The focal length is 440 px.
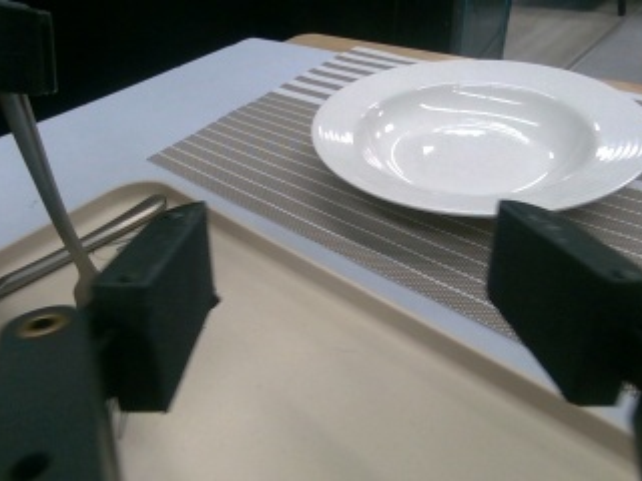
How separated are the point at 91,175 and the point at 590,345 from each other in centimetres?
37.1

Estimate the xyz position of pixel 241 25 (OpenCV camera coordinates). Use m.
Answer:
(-0.173, -0.471, 0.947)

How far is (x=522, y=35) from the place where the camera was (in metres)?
2.569

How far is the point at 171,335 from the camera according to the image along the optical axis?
0.077m

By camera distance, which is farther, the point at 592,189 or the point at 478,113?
the point at 478,113

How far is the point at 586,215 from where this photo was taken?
0.260 meters

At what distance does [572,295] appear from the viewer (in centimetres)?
7.8

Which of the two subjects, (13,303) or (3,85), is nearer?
(3,85)

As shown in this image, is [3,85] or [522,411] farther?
[522,411]

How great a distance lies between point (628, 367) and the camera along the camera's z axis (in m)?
0.073

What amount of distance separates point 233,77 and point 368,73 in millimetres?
150

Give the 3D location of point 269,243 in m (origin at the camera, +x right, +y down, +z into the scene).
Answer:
(-0.029, 0.002, 0.248)

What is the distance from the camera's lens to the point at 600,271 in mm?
72

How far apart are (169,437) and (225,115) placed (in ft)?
1.011

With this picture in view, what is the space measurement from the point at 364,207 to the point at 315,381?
130 mm

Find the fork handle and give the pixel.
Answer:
(37,169)

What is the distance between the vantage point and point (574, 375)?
0.078 m

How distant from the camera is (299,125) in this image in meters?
0.383
